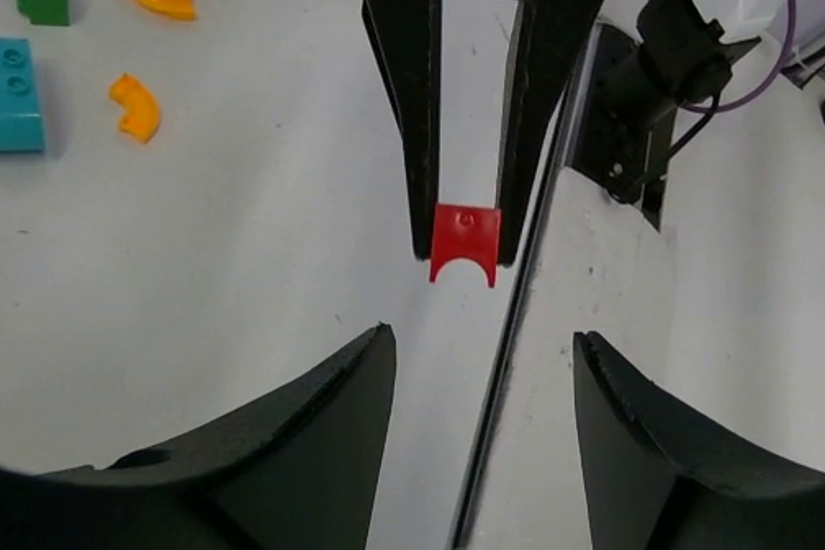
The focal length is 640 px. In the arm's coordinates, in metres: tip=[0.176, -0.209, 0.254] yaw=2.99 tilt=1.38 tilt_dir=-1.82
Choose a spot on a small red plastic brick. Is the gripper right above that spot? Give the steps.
Small red plastic brick: pixel (464, 229)
Where the gripper would land: (274, 480)
Offset right in the picture ~ -0.008 m (as if seen from straight overhead; perspective puts the point's pixel right of the landing spot)
Offset up in the picture ~ 0.024 m
Picture right, in the arm's axes = (cos(yaw), sin(yaw)) = (cos(2.99), sin(2.99)) = (-0.989, 0.151)
Picture up, in the arm's axes = (-sin(yaw), cos(yaw)) = (-0.151, -0.989)
Move = offset right * picture right + offset up * picture up = -0.008 * (-0.989, 0.151) + 0.024 * (-0.151, -0.989) = (0.004, -0.025) m
Goal = tip + move = (0.176, -0.209) + (0.004, -0.025) = (0.180, -0.234) m
Length of the move = sqrt(0.004**2 + (-0.025)**2) = 0.025 m
Lined up (within 0.02 m)? 0.025 >= 0.02, so no
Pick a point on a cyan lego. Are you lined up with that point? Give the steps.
Cyan lego: pixel (12, 105)
Where the gripper would land: (274, 480)
Offset right in the picture ~ -0.161 m
Offset up in the picture ~ 0.156 m
Picture right, in the arm's axes = (cos(yaw), sin(yaw)) = (cos(2.99), sin(2.99)) = (-0.989, 0.151)
Picture up, in the arm's axes = (-sin(yaw), cos(yaw)) = (-0.151, -0.989)
Move = offset right * picture right + offset up * picture up = -0.161 * (-0.989, 0.151) + 0.156 * (-0.151, -0.989) = (0.136, -0.179) m
Goal = tip + move = (0.176, -0.209) + (0.136, -0.179) = (0.312, -0.388) m
Length of the move = sqrt(0.136**2 + (-0.179)**2) = 0.225 m
Lined up (within 0.02 m)? 0.225 >= 0.02, so no
